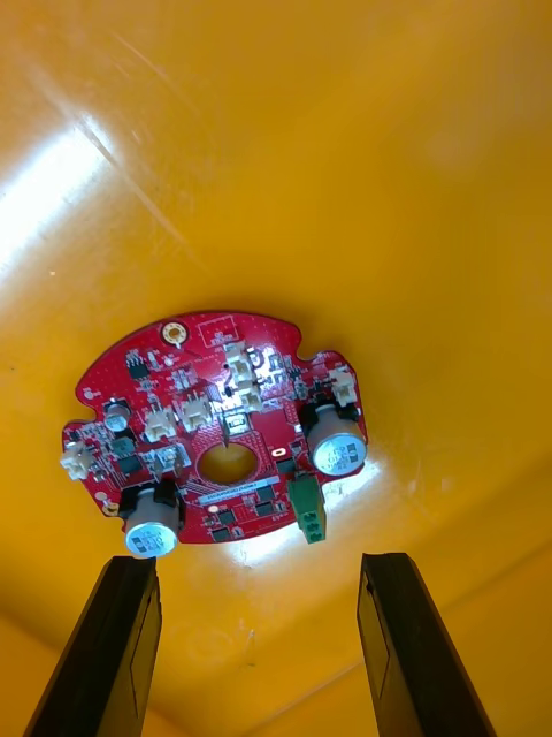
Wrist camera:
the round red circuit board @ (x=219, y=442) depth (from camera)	14 cm
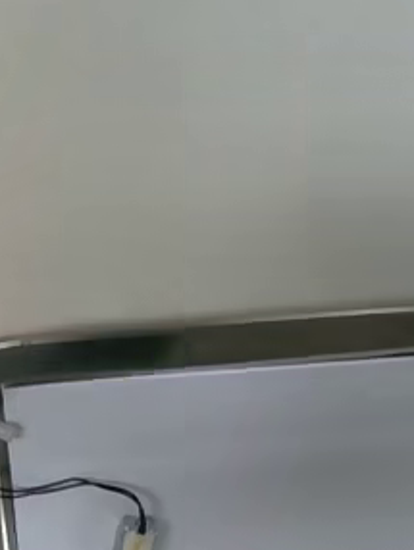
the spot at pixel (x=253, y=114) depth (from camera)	23 cm
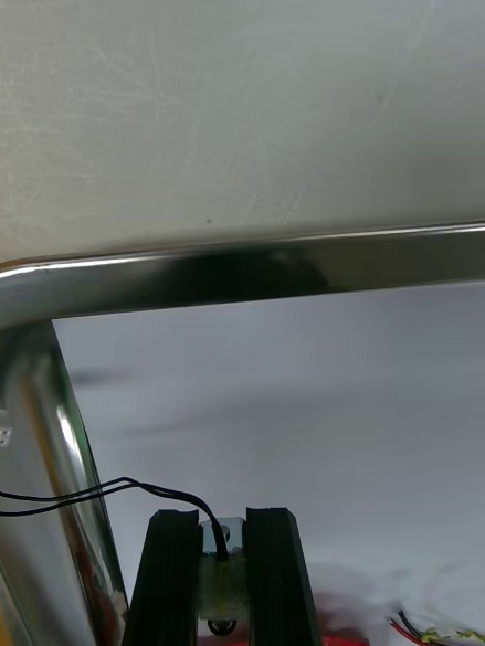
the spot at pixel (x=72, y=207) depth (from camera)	10 cm
